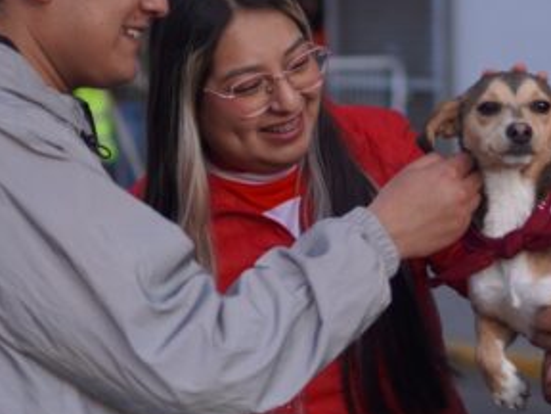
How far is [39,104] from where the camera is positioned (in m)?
2.05

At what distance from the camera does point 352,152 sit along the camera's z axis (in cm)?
287

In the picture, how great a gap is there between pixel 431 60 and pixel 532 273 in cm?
1052

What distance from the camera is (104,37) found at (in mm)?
2197

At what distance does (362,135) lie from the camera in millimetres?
2961

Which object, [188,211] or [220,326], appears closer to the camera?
[220,326]

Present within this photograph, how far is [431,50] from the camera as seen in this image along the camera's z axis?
42.8 feet

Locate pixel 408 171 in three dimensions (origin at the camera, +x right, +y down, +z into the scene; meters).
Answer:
(0.18, -0.05, 2.34)

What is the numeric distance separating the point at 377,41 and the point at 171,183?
1093 centimetres

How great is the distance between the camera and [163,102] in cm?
274

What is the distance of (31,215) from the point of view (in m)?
1.94

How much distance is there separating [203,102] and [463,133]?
42cm

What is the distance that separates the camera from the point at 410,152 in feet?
9.93

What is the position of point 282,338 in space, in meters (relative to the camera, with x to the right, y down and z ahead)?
(0.01, 0.15, 2.01)

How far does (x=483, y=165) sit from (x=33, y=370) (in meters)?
0.90

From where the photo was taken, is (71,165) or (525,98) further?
(525,98)

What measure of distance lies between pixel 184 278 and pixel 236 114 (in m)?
0.69

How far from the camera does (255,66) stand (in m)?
2.65

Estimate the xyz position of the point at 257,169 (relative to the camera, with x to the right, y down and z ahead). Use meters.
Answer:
(-0.03, -0.06, 2.73)

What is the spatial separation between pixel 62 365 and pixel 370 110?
4.08 ft
